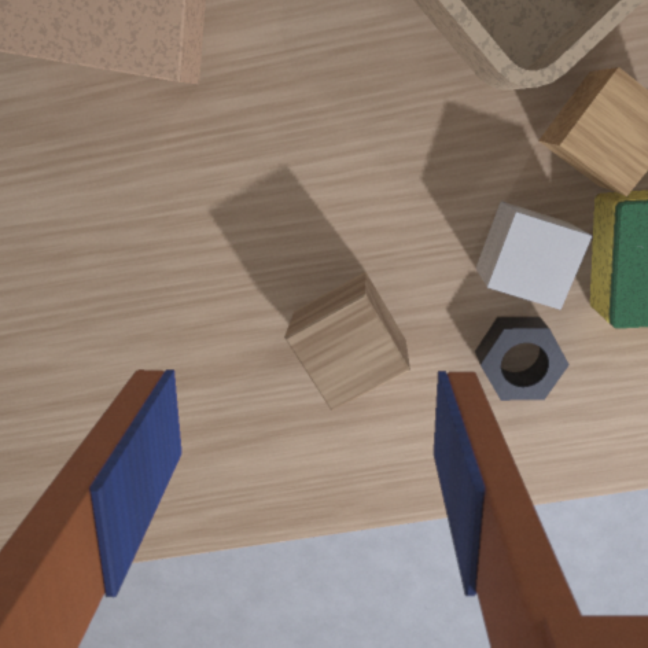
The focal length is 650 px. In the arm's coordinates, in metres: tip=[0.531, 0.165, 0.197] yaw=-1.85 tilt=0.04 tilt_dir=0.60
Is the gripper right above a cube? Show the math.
Cube: pixel (348, 342)
Spot straight below the gripper: (347, 221)
Offset right in the image ~ 0.003 m
Offset up in the image ~ -0.049 m
Image right, in the arm's axes = (cos(yaw), sin(yaw)) = (cos(-1.85), sin(-1.85)) = (-0.276, -0.961)
Image up, in the arm's axes = (-sin(yaw), cos(yaw)) = (0.961, -0.276)
Move = offset right * image right + offset up * image up = 0.003 * (-0.276, -0.961) + (-0.049) * (0.961, -0.276) = (-0.048, 0.011) m
Target = tip + move = (0.531, 0.165) + (-0.048, 0.011) = (0.483, 0.176) m
Length of the move = sqrt((-0.048)**2 + 0.011**2) = 0.049 m
Lined up (within 0.02 m)? 0.049 >= 0.02, so no
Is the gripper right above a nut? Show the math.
Nut: pixel (531, 376)
Spot straight below the gripper: (347, 221)
Offset right in the image ~ 0.097 m
Offset up in the image ~ -0.077 m
Image right, in the arm's axes = (cos(yaw), sin(yaw)) = (cos(-1.85), sin(-1.85)) = (-0.276, -0.961)
Image up, in the arm's axes = (-sin(yaw), cos(yaw)) = (0.961, -0.276)
Move = offset right * image right + offset up * image up = 0.097 * (-0.276, -0.961) + (-0.077) * (0.961, -0.276) = (-0.101, -0.072) m
Target = tip + move = (0.531, 0.165) + (-0.101, -0.072) = (0.430, 0.093) m
Length of the move = sqrt((-0.101)**2 + (-0.072)**2) = 0.124 m
Lined up (within 0.02 m)? 0.124 >= 0.02, so no
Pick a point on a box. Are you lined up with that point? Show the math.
Box: pixel (106, 29)
Spot straight below the gripper: (347, 221)
Offset right in the image ~ -0.098 m
Offset up in the image ~ 0.082 m
Image right, in the arm's axes = (cos(yaw), sin(yaw)) = (cos(-1.85), sin(-1.85)) = (-0.276, -0.961)
Image up, in the arm's axes = (-sin(yaw), cos(yaw)) = (0.961, -0.276)
Move = offset right * image right + offset up * image up = -0.098 * (-0.276, -0.961) + 0.082 * (0.961, -0.276) = (0.106, 0.072) m
Target = tip + move = (0.531, 0.165) + (0.106, 0.072) = (0.637, 0.237) m
Length of the move = sqrt(0.106**2 + 0.072**2) = 0.128 m
Lined up (within 0.02 m)? 0.128 >= 0.02, so no
